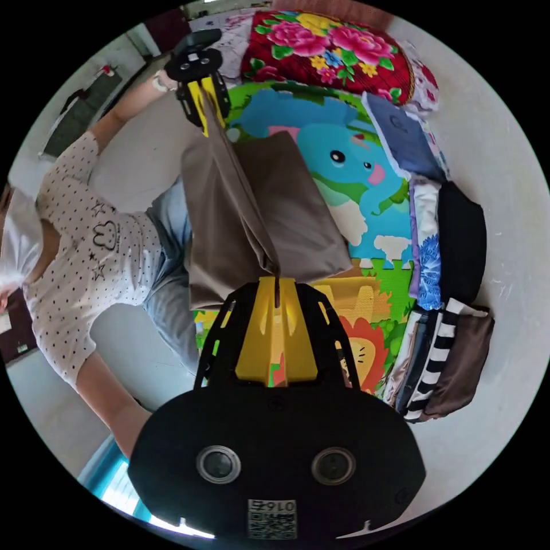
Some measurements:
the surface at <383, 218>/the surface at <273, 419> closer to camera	the surface at <273, 419>
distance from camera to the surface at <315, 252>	16 inches
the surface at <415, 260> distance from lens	16 inches
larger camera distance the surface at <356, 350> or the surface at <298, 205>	the surface at <356, 350>
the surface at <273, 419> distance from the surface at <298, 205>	17 inches
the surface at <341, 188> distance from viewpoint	16 inches
